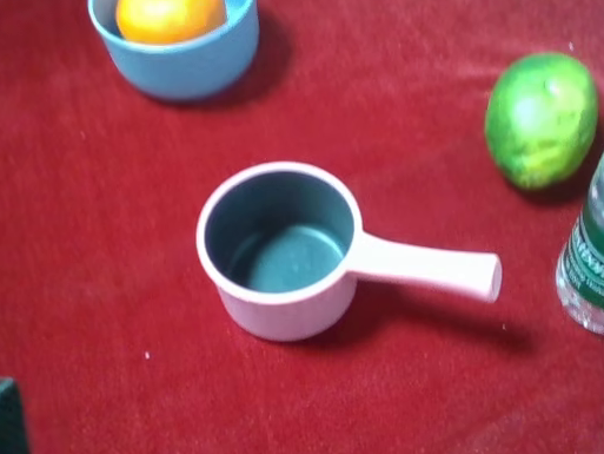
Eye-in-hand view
Q1. Okay, the surface at column 244, row 381 versus the surface at column 578, row 51: which one's closer to the camera?
A1. The surface at column 244, row 381.

Q2. Okay, the surface at column 174, row 111 versus the surface at column 585, row 367: which one's closer to the camera?
A2. The surface at column 585, row 367.

Q3. Okay, the surface at column 562, row 395 versus the surface at column 269, row 129: which one's closer to the camera?
A3. The surface at column 562, row 395.

Q4. Please tell me the depth of the surface at column 310, row 282 as seen from the camera.
A4. 42.5 centimeters.

Q5. Not the pixel distance, the real one: how far is the surface at column 562, row 395 from the surface at column 174, row 111?
A5. 31.4 centimeters.

Q6. Tell me how far it is between the surface at column 269, row 129 and the surface at column 585, row 367.
A6. 25.1 centimeters.

